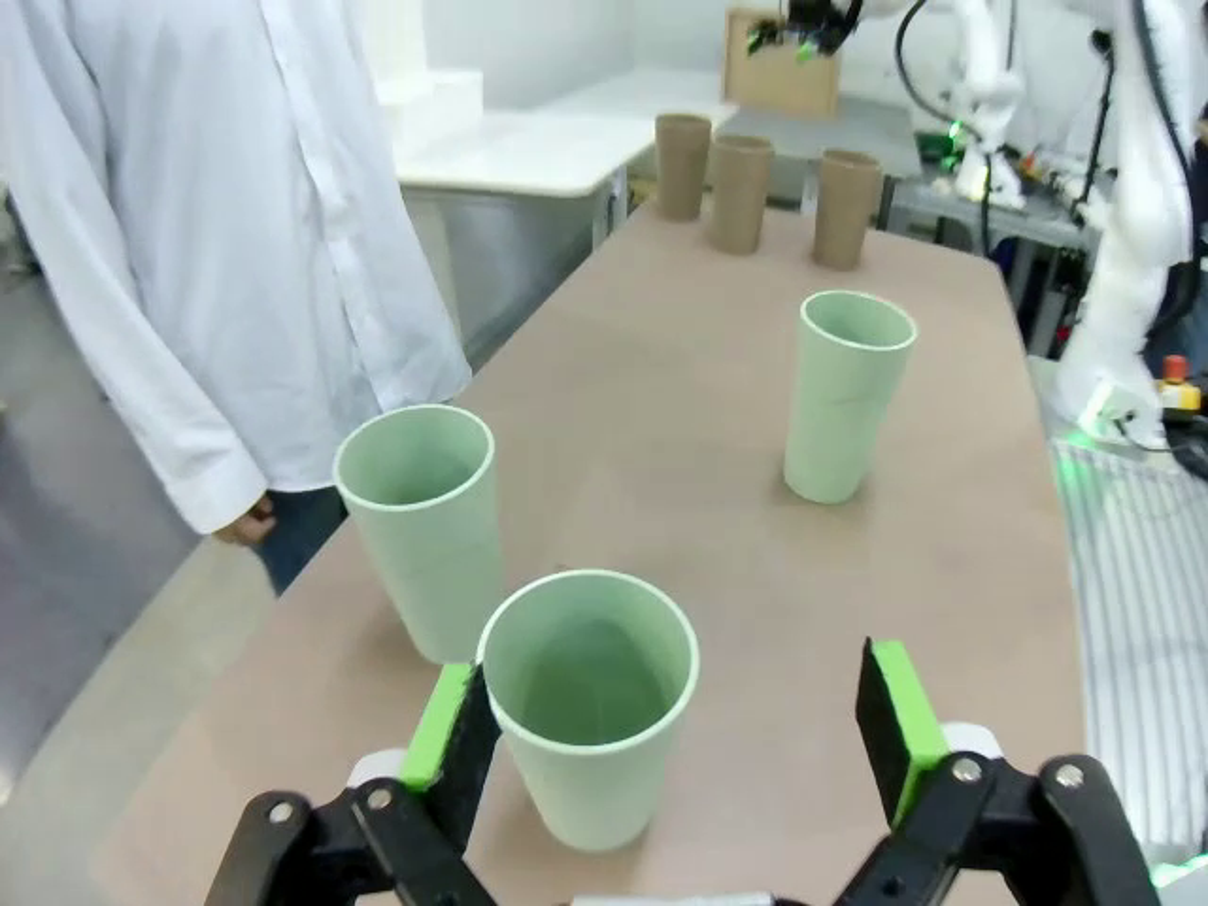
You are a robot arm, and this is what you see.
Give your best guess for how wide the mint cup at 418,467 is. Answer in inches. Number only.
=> 2.9
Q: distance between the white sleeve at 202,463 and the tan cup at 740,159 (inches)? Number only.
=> 29.4
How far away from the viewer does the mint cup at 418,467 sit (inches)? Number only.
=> 15.7
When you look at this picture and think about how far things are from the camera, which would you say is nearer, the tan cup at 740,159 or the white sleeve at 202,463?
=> white sleeve
